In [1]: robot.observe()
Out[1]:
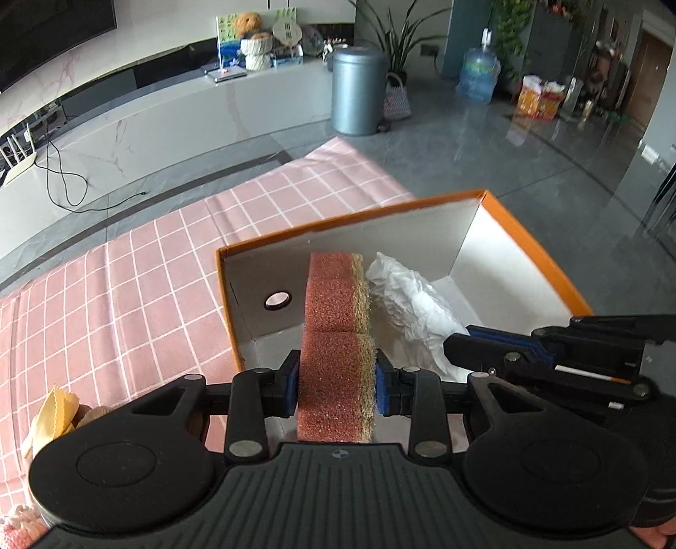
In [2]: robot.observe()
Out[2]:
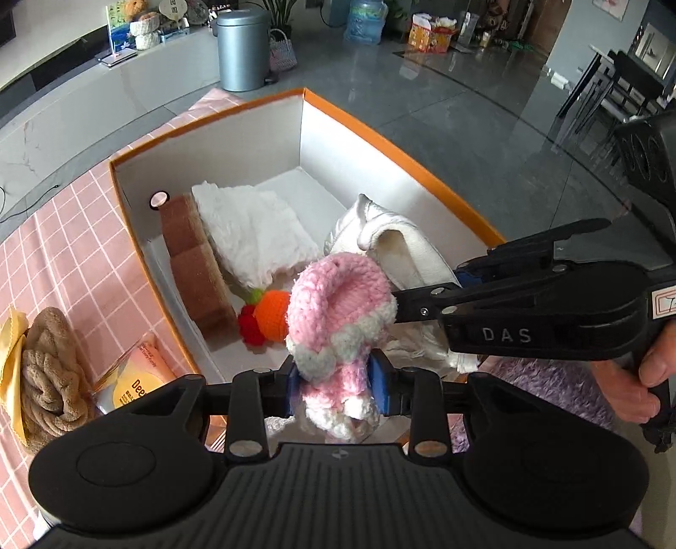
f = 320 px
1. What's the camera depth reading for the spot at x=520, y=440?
5.6 cm
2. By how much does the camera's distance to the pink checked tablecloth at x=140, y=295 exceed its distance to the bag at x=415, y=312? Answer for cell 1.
8.3 cm
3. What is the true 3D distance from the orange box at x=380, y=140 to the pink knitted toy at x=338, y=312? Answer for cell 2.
18.1 cm
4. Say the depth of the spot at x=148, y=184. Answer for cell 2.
24.5 cm
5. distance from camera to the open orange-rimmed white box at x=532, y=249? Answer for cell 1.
22.3 cm
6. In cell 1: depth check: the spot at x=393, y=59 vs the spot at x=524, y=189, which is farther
the spot at x=393, y=59
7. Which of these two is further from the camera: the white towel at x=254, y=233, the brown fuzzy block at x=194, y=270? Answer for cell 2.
the white towel
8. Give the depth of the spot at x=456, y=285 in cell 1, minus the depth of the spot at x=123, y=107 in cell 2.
-65.5 cm
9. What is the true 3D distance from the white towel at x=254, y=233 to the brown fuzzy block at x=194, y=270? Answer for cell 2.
7.7 cm
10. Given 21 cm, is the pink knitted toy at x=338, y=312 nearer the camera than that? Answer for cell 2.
yes
